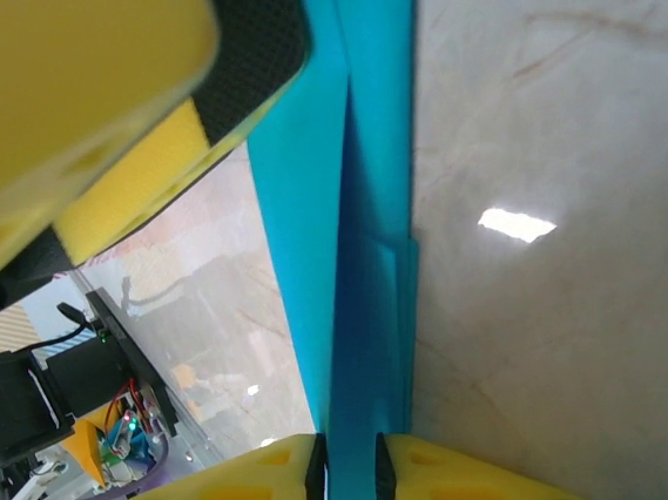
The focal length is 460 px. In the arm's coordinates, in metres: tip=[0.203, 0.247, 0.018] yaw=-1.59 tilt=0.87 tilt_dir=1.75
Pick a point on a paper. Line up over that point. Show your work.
Paper: at (371, 176)
Where the gripper would land: (355, 452)
Gap right in the picture ≈ -0.004 m
Gap up in the picture ≈ 0.056 m
Picture right, in the arm's axes = (cos(yaw), sin(yaw)) = (cos(-1.59), sin(-1.59)) = (-0.019, -1.000)
Picture up, in the arm's axes = (-sin(yaw), cos(yaw)) = (1.000, -0.019)
Move = gap right × picture right + gap up × picture up = -0.004 × (-0.019, -1.000) + 0.056 × (1.000, -0.019) = (0.056, 0.003) m
New position = tip + move = (0.203, 0.247) + (0.056, 0.003) = (0.259, 0.250) m
Length of the move = √(0.056² + 0.003²) = 0.056 m
Lined up to begin with (within 0.02 m)? 0.056 ≥ 0.02, so no
